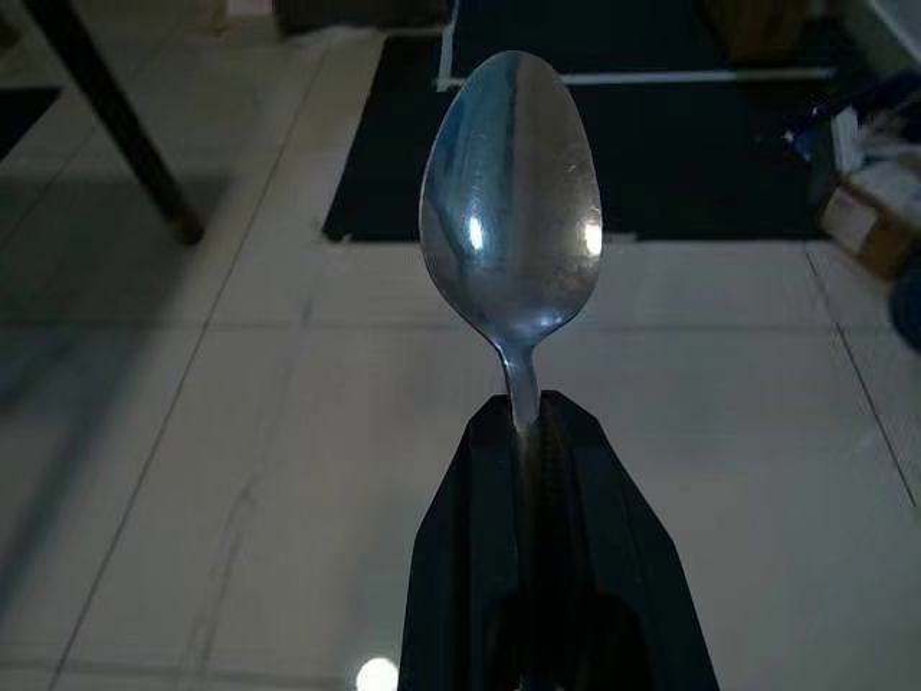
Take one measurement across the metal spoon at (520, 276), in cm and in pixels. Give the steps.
Real span: about 3.6 cm
Endpoints: (432, 276), (596, 276)
Span in the image = 596 - 432 = 164 px
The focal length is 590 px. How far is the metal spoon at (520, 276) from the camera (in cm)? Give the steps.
Depth = focal length * real span / span in the image = 590 * 3.6 / 164 = 13.0 cm
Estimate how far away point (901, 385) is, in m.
0.873
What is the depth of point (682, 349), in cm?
94.1
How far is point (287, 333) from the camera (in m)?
1.034
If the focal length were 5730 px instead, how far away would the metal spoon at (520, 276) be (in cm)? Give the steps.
Depth = focal length * real span / span in the image = 5730 * 3.6 / 164 = 125.8 cm
